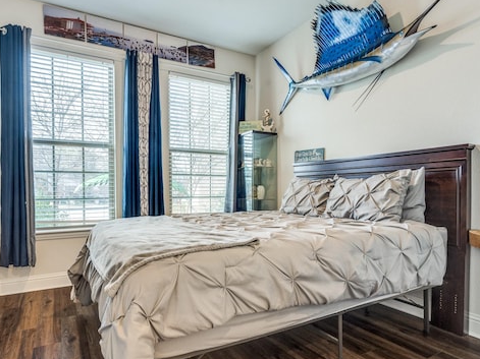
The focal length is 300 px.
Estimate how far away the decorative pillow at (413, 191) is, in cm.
219.5
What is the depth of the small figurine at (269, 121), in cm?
401.2
